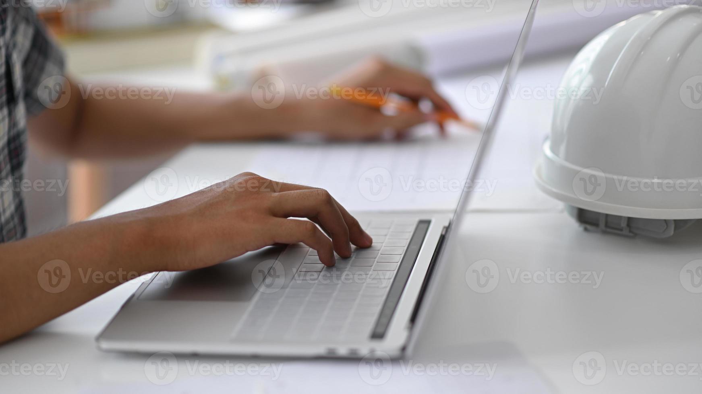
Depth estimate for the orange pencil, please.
Approximately 96.1 cm
